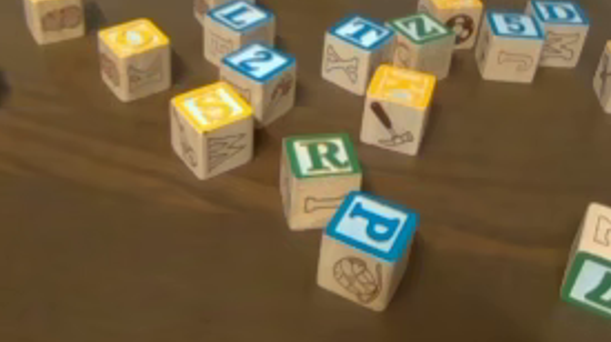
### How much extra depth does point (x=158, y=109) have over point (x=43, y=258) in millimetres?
80 millimeters

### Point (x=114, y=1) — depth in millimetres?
465 millimeters

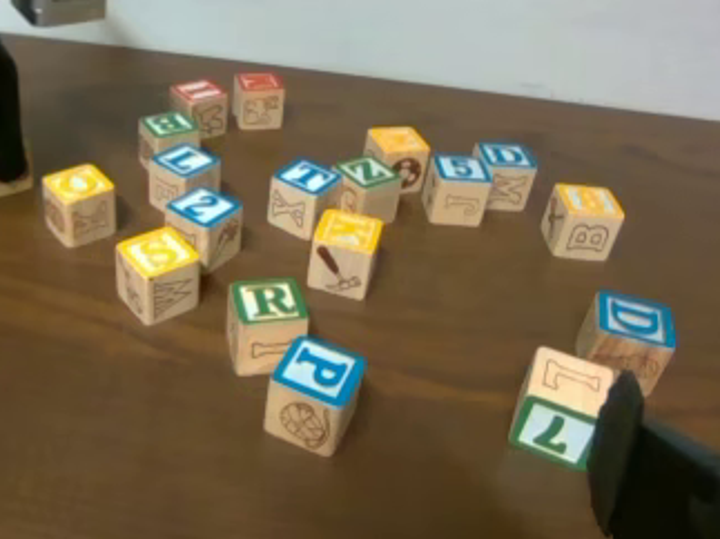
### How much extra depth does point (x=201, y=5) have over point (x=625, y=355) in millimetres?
229 millimeters

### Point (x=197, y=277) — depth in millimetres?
331 millimeters

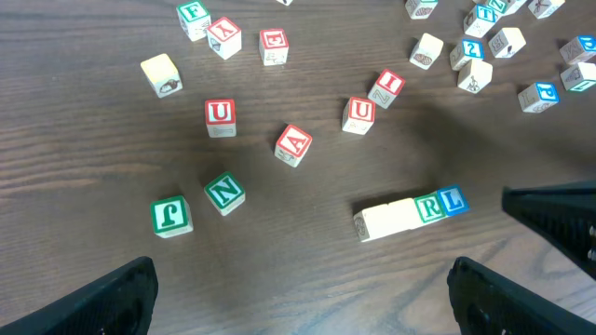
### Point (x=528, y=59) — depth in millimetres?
475 millimeters

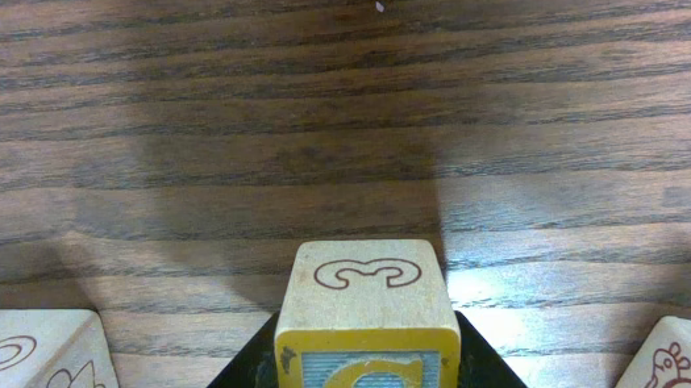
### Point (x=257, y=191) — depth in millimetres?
90 millimeters

